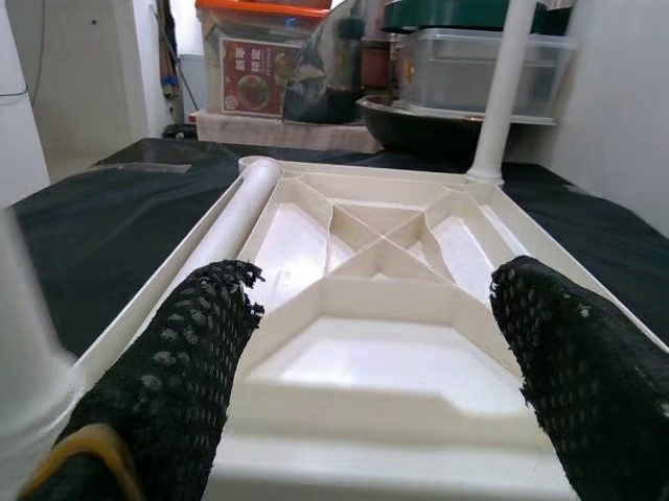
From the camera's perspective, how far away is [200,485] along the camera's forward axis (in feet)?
0.230

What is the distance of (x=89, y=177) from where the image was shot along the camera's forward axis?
60.7 cm

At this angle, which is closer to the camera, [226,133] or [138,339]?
[138,339]

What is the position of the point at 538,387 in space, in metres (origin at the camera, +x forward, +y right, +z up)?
(0.081, 0.039, -0.027)

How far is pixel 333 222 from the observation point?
459 millimetres

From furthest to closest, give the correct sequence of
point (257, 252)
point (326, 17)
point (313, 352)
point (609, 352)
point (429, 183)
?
point (326, 17), point (429, 183), point (257, 252), point (313, 352), point (609, 352)

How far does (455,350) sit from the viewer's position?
29.9 cm

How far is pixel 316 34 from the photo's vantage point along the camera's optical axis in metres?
1.064

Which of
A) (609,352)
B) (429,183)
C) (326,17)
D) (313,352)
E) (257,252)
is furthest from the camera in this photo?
(326,17)

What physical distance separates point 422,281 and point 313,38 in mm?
907

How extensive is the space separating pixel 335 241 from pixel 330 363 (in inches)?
7.27

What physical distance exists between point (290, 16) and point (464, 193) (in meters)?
0.756

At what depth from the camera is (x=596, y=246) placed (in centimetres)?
49.4

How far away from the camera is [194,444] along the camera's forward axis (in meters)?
0.065

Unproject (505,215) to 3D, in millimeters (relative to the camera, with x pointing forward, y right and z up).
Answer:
(526, 209, 37)

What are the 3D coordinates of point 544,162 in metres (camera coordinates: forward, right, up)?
(0.842, 0.411, 0.164)

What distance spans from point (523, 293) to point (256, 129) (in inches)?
43.60

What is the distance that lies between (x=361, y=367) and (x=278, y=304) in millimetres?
87

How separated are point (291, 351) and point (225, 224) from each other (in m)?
0.162

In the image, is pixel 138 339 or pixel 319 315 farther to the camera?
pixel 319 315

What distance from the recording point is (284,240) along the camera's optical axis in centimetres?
43.9

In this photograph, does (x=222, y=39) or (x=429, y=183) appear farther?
(x=222, y=39)

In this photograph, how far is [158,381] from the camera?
61 mm
